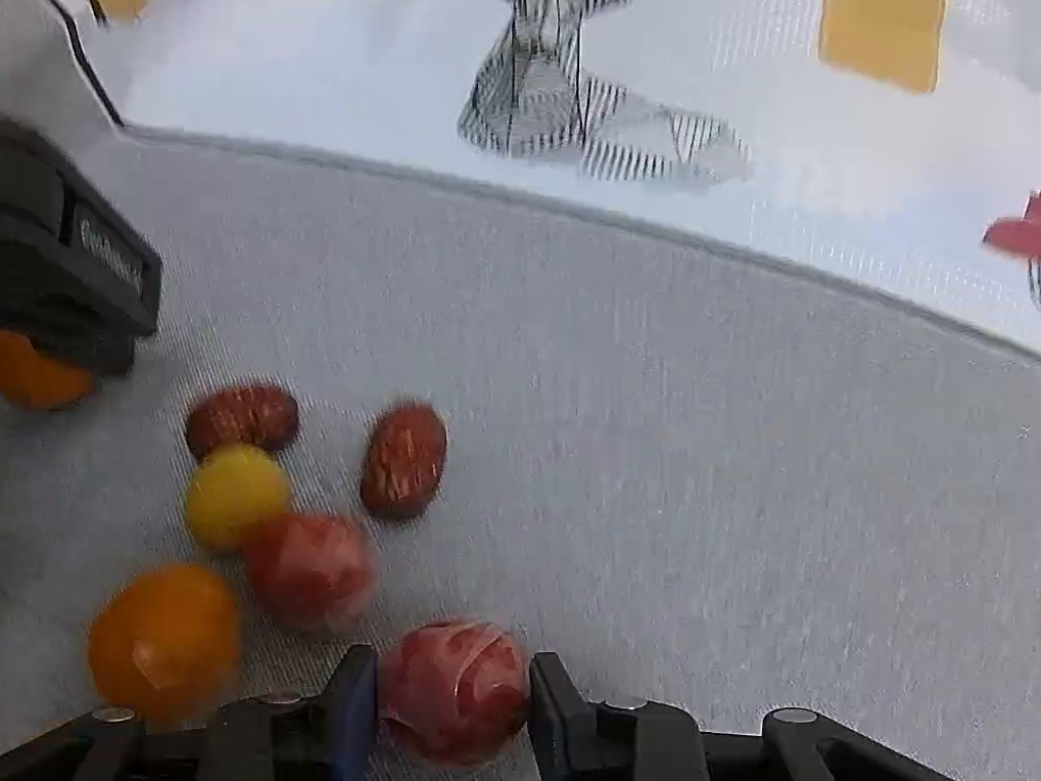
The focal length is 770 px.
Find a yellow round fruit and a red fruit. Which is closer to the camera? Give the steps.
Yellow round fruit: at (237, 489), depth ~ 18.5 cm
Red fruit: at (453, 691), depth ~ 12.6 cm
Compare the depths: 12.6 < 18.5
Answer: red fruit
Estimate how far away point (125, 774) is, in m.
0.078
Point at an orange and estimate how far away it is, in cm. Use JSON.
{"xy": [163, 650], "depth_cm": 15.4}
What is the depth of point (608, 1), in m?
0.299
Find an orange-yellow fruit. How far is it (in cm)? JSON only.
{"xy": [28, 377], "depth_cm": 19.6}
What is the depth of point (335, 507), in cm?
20.4
